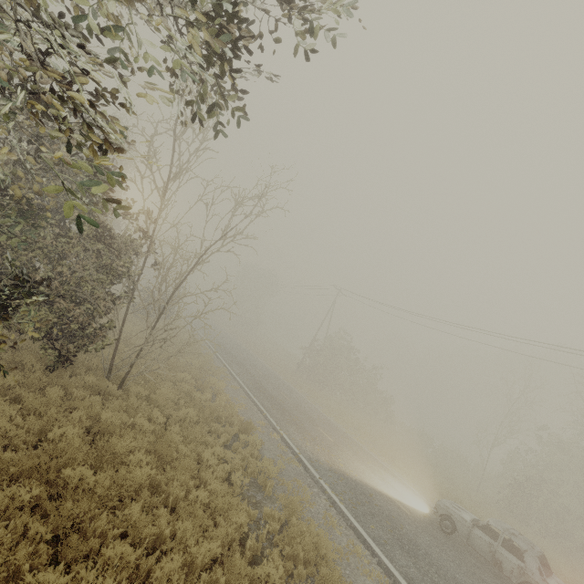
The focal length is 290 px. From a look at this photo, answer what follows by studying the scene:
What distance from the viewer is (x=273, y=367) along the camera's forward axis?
109 ft

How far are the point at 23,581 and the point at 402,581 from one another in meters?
7.91

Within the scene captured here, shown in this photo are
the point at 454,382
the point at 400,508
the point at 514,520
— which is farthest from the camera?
the point at 454,382

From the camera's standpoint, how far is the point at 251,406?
1552cm

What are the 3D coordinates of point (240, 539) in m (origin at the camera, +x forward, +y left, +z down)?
(6.49, 1.15, 5.51)

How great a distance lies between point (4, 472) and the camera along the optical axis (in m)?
4.88

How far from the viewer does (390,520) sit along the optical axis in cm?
990

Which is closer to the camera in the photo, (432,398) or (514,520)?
(514,520)

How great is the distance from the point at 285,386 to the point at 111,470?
759 inches

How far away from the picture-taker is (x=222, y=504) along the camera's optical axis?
256 inches

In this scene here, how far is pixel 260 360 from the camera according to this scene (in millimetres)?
32594

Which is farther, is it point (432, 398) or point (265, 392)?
point (432, 398)

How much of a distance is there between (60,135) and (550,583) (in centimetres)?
1551

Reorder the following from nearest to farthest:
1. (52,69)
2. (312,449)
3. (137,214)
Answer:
(52,69), (137,214), (312,449)

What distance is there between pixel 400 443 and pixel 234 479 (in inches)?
874

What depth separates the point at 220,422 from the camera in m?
11.6

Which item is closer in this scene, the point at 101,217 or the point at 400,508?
the point at 101,217
